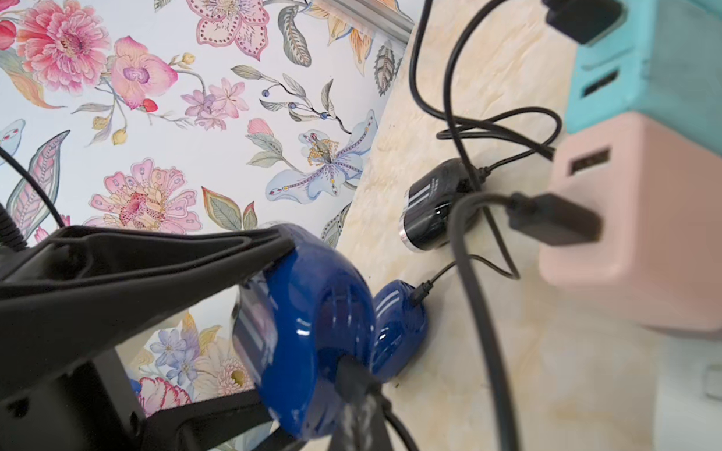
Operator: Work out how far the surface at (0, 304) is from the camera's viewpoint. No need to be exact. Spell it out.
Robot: three inches
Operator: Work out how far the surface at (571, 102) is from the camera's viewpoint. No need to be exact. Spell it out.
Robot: five inches
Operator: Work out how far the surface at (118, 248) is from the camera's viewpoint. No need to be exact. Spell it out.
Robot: five inches
